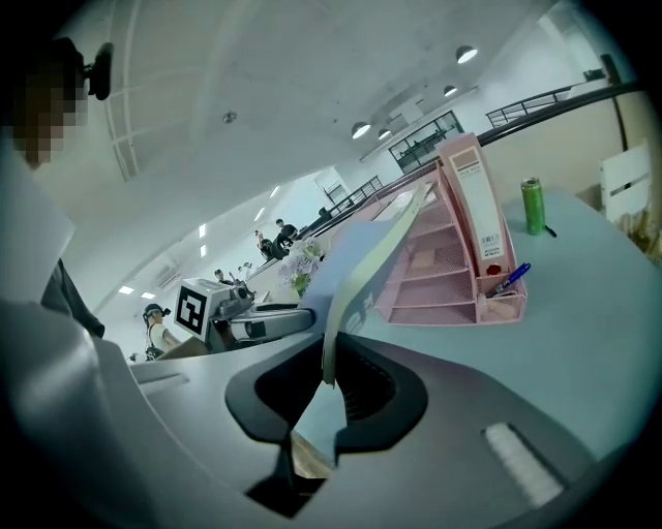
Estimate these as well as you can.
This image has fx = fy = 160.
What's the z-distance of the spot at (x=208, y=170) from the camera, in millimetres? Around 1967 mm.
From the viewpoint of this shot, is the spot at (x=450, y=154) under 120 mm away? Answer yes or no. no
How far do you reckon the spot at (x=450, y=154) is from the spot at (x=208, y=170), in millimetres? I get 3131 mm.
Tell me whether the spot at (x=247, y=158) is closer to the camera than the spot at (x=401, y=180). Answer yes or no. no
